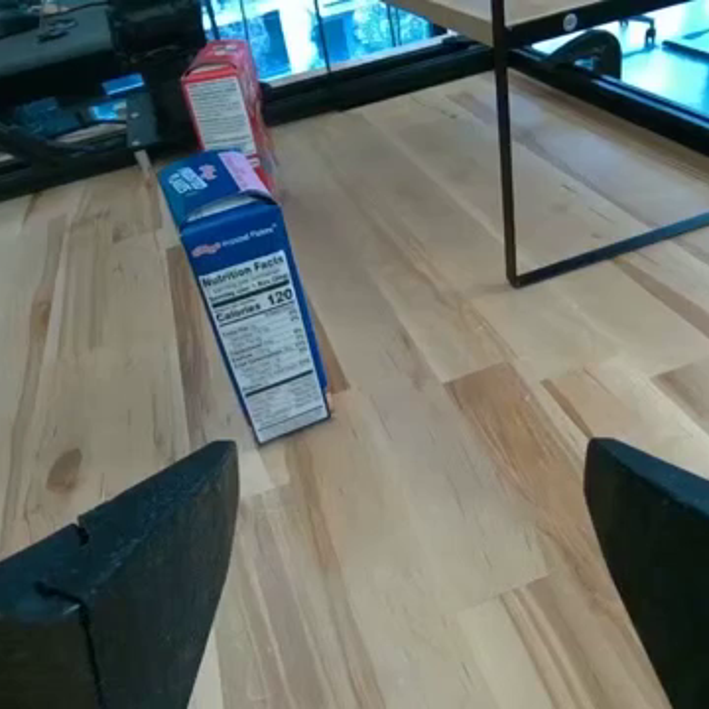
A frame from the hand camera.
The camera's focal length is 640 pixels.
Operator: Which direction in the image, down or up, should the orange box at (221, 77) be moved toward the blue box at (225, 213)?
Robot: down
Operator: The orange box at (221, 77) stays put; to reach it, must the blue box at (225, 213) move farther from the camera or closer to it?
Robot: farther
Operator: Looking at the picture, are the fingertips to the right or to the left of the blue box at (225, 213)?
Robot: right
Operator: In the camera image, which side of the orange box at (221, 77) is the hand on: right or left?
Robot: right
